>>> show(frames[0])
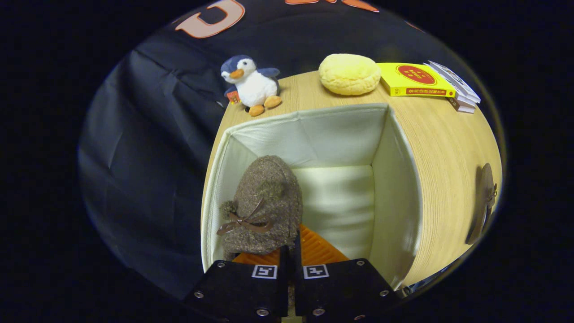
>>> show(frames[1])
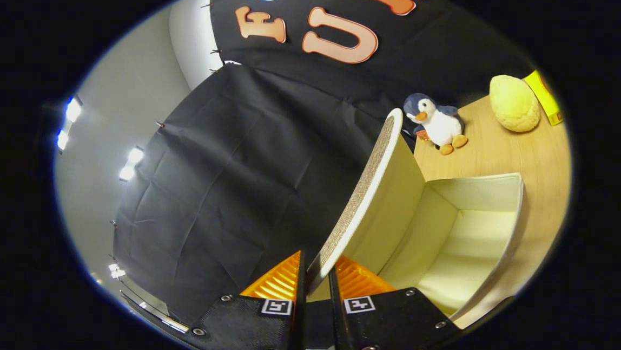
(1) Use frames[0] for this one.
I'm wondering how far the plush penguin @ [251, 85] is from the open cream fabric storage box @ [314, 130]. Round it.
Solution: about 31 centimetres
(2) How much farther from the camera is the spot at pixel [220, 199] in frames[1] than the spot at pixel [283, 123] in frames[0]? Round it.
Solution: 67 centimetres
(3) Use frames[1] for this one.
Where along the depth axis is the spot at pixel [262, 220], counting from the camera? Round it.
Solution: about 83 centimetres
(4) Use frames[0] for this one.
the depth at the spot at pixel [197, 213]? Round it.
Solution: about 66 centimetres
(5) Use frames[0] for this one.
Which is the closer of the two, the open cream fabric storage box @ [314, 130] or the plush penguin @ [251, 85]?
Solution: the open cream fabric storage box
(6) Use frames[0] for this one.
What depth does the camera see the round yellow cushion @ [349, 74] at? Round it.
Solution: about 26 centimetres
